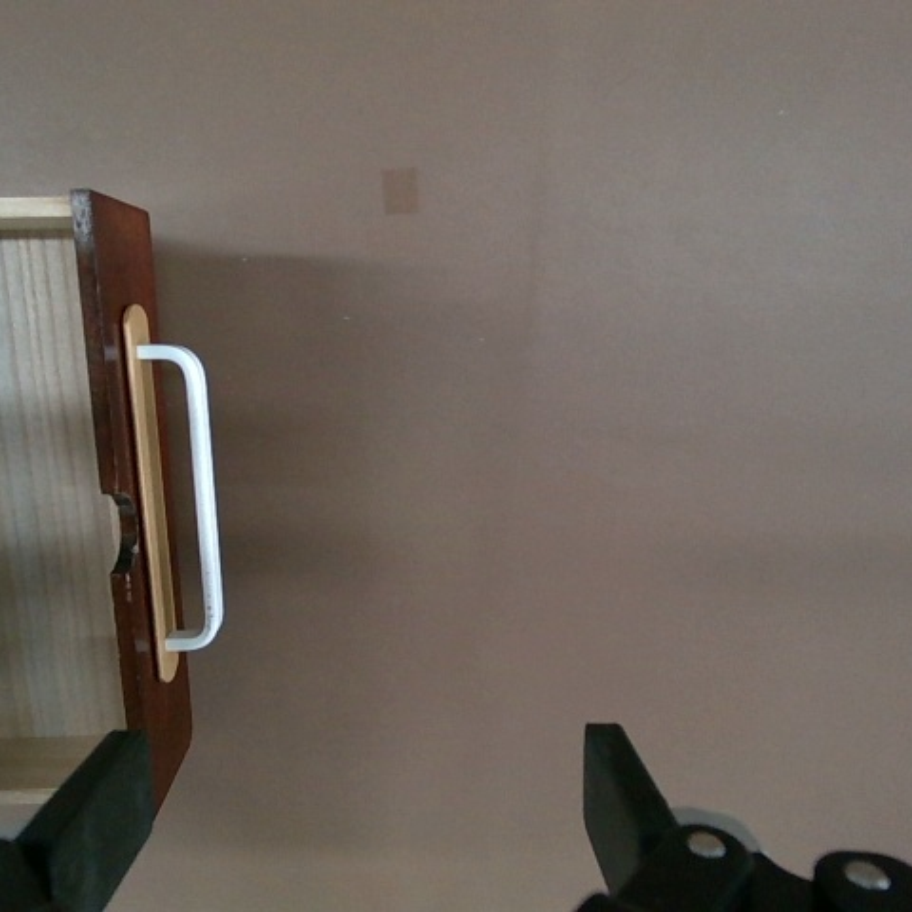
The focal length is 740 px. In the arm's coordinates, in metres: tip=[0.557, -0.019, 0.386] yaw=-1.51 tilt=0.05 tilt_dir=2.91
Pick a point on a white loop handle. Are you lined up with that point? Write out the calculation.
White loop handle: at (179, 641)
Where the gripper would land: (404, 424)
Error right in the picture ~ -0.123 m
Error up in the picture ~ -0.096 m
Picture right, in the arm's axes = (cos(yaw), sin(yaw)) = (cos(-1.51), sin(-1.51)) = (0.061, -0.998)
Picture up, in the arm's axes = (-sin(yaw), cos(yaw)) = (0.998, 0.061)
Move = error right * picture right + error up * picture up = -0.123 * (0.061, -0.998) + (-0.096) * (0.998, 0.061) = (-0.103, 0.117) m
Goal = tip + move = (0.557, -0.019) + (-0.103, 0.117) = (0.454, 0.098) m
Distance to move = sqrt((-0.103)**2 + 0.117**2) = 0.156 m
Lined up (within 0.02 m)? 0.156 >= 0.02, so no
